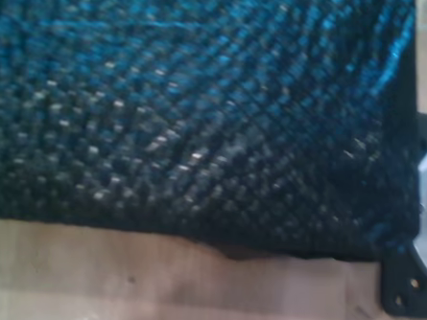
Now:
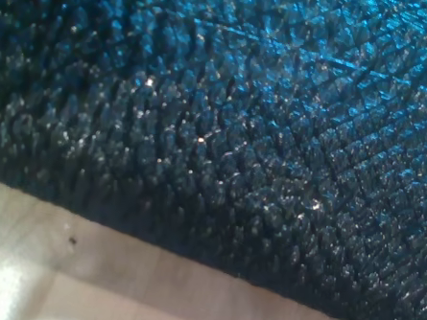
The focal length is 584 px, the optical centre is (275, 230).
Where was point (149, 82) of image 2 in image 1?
out of view
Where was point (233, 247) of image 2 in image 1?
[12, 194]
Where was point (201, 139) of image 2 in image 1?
out of view
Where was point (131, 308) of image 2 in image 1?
[4, 296]
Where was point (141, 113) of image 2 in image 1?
out of view
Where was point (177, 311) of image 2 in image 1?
[47, 288]
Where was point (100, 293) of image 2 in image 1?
out of view
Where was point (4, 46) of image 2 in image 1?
out of view
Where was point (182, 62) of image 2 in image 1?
out of view
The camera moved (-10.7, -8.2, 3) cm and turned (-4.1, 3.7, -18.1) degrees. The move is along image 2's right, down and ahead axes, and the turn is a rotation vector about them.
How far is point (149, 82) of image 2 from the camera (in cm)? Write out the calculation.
In image 1: out of view, so can't triangulate
Depth ≈ 21.9 cm
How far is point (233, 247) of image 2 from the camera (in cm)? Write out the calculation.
In image 1: (12, 194)
Lens distortion: small
With the camera's turn undone = (12, 194) rotated by (4.1, -3.7, 18.1) degrees = (-5, 61)
Disparity in x = -5 - 233 = -238 px
Pixels from centre = -5 - 275 = -280 px
Depth = (focal length * move right - pixels from centre * move ahead) / disparity = (584 * (-10.7) - (-280) * 3) / (-238) = (-6248.8 - (-840)) / (-238) = -5408.8 / (-238) = 22.7 cm
